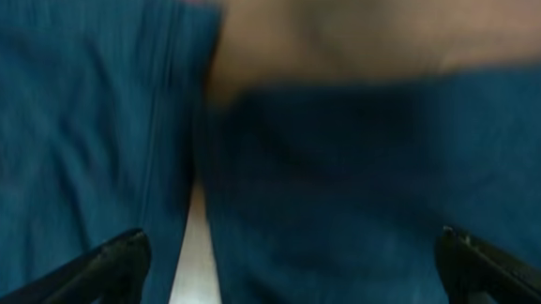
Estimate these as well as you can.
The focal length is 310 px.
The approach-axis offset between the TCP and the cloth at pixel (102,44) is 7 cm.
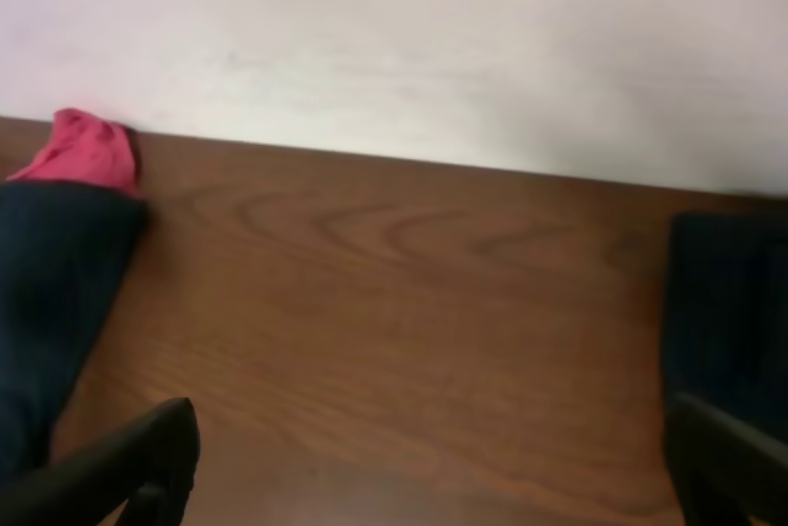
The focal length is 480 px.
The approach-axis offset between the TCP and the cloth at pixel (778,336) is 25 cm.
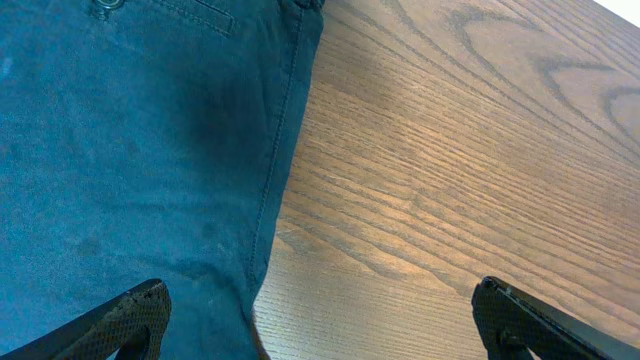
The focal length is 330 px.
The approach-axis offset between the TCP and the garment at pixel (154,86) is 12 cm.
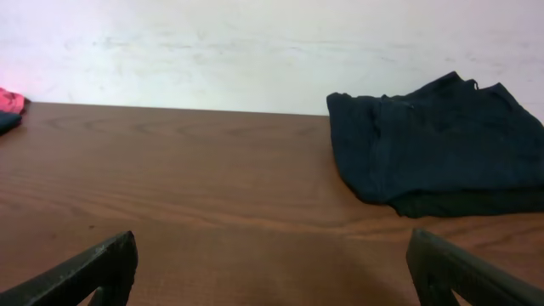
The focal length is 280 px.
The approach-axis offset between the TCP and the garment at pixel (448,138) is 30 cm.
